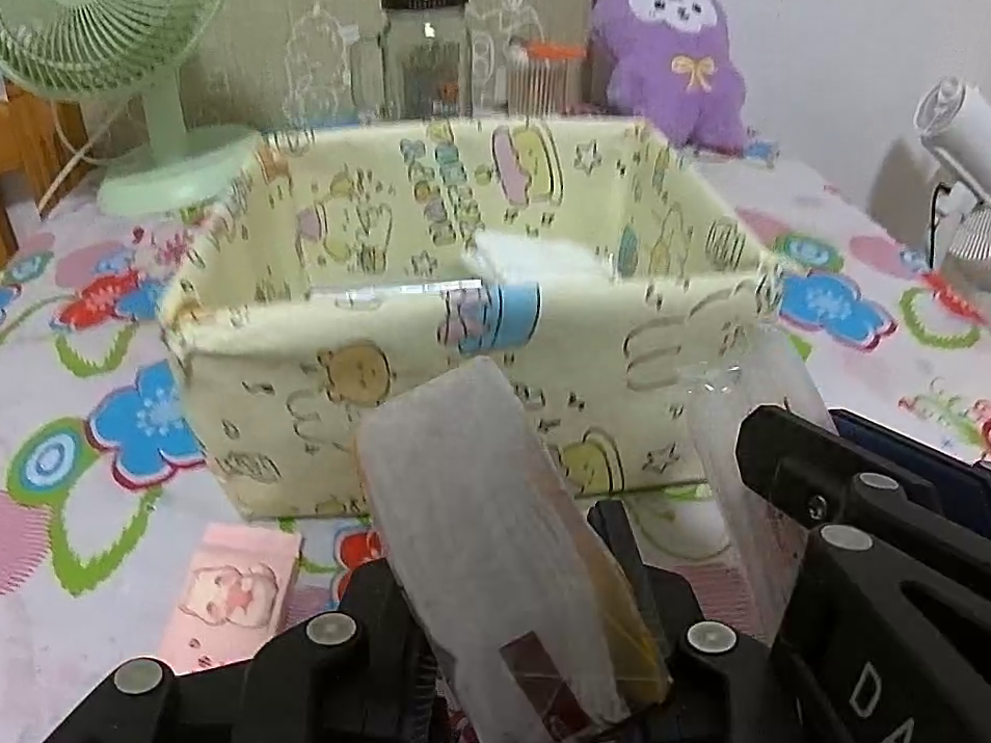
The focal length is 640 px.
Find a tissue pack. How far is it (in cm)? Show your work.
Pixel: (499, 556)
Endpoints: (413, 609), (587, 522)
Apparent size = √((587 - 413)² + (609 - 522)²) = 195 px
True size ≈ 2.5 cm
Distance from the camera = focal length · true size / apparent size = 640 · 2.5 / 195 = 8.2 cm
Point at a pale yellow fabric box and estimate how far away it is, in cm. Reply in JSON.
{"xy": [447, 338], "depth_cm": 17.7}
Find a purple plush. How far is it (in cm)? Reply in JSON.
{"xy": [670, 36], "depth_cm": 51.8}
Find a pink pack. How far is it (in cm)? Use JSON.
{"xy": [234, 598], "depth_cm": 19.0}
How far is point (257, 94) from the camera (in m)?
0.587
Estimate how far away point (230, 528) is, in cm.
22.0
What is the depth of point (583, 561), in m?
0.077
